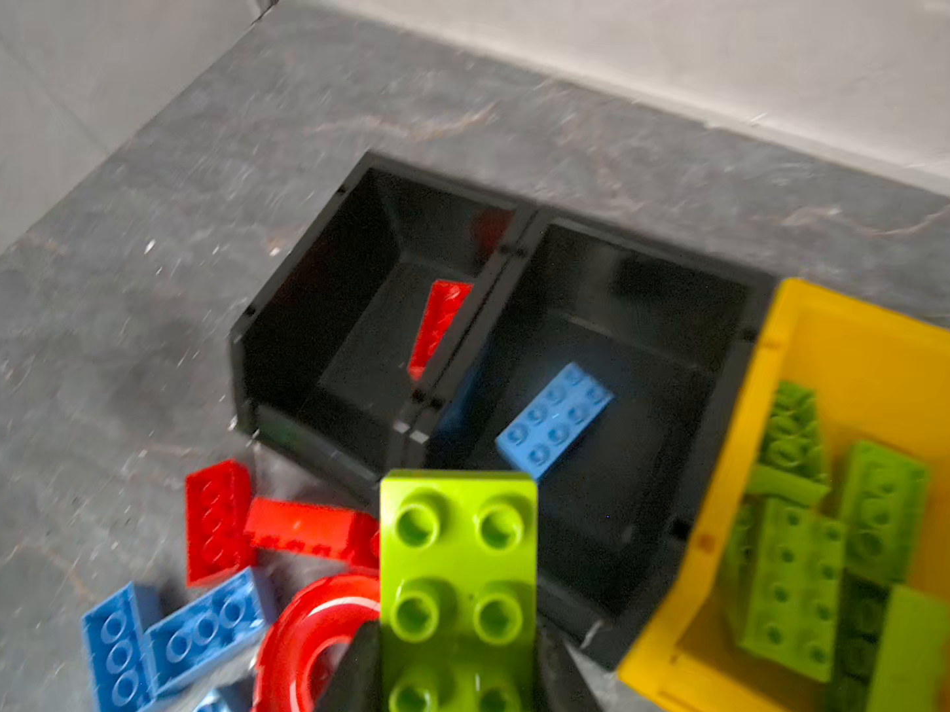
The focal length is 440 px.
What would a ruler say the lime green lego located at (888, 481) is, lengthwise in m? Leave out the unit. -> 0.063
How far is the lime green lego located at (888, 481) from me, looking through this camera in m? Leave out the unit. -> 0.218
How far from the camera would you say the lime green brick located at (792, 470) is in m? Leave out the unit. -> 0.207
